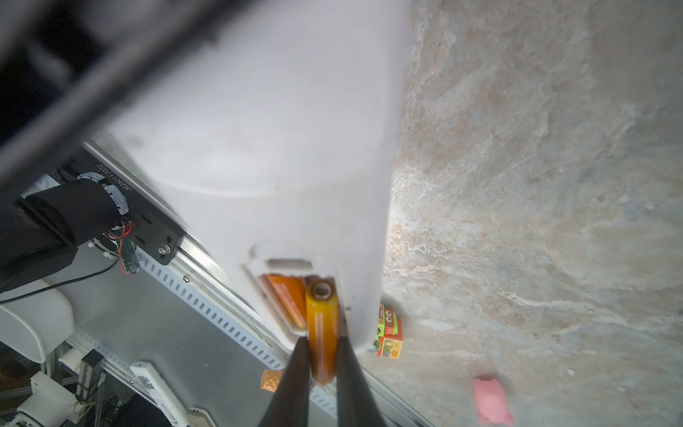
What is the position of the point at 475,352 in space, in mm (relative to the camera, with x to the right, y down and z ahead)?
(163, 139, 255)

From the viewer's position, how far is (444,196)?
0.20m

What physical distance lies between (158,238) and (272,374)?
0.23 m

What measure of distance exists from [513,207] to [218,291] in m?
0.34

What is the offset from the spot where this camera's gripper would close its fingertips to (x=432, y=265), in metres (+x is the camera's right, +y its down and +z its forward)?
(0.104, -0.004, 0.131)

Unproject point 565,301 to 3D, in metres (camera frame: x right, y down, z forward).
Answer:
(0.208, 0.070, 0.205)

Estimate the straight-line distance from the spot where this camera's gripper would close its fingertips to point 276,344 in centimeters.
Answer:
28.5

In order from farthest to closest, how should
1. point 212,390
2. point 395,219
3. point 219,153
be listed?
1. point 212,390
2. point 395,219
3. point 219,153

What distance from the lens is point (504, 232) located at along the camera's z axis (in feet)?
0.64

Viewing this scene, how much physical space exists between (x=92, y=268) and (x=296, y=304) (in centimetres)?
49.1

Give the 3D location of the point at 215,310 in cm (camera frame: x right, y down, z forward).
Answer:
(-15.8, 13.3, 35.0)

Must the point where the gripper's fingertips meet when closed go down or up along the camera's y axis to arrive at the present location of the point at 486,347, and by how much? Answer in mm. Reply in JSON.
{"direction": "down", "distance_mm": 80}

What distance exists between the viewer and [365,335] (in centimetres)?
8.8

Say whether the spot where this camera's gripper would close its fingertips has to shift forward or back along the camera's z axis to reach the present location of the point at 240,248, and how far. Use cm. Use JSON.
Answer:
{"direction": "back", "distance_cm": 3.8}

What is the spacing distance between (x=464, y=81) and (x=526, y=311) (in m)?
0.20

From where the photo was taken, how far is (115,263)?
36.7 centimetres

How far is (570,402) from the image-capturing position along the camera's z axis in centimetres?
24.9

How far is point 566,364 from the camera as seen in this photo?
23.1 cm

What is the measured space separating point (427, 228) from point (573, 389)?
0.22 meters

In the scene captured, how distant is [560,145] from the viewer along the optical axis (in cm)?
16.1

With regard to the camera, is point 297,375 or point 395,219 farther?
point 395,219

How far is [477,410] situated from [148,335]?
52.1cm

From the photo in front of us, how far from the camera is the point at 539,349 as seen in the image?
23.2 centimetres

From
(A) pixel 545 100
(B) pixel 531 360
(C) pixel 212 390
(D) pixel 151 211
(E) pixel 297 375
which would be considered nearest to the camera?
(E) pixel 297 375

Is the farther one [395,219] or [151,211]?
[151,211]

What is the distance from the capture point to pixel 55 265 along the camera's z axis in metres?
0.24

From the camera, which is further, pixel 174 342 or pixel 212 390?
pixel 212 390
